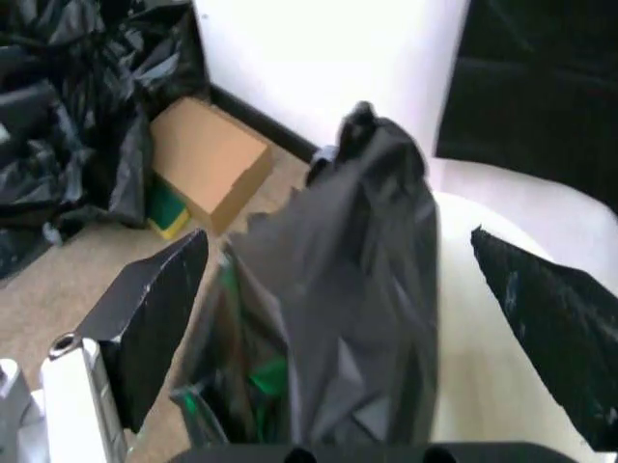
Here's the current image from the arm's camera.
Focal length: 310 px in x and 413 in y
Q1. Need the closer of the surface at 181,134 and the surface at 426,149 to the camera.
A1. the surface at 426,149

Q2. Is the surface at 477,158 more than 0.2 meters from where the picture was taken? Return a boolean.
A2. true

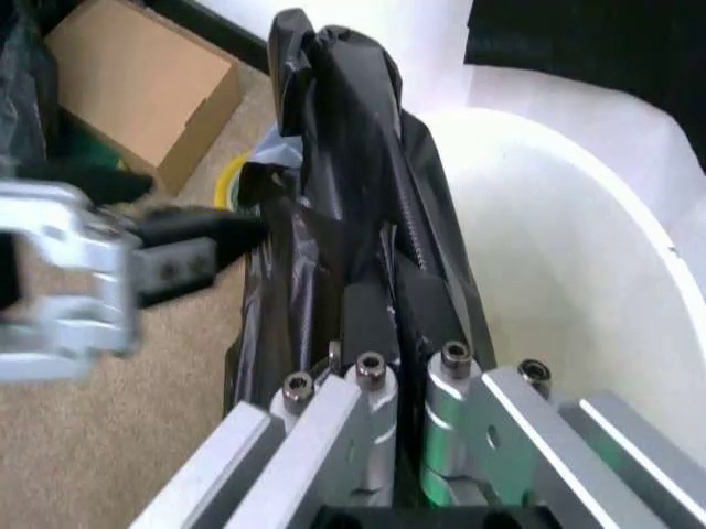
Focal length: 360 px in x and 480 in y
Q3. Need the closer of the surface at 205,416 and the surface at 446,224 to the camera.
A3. the surface at 446,224

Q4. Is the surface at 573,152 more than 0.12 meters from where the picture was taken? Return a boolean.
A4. true

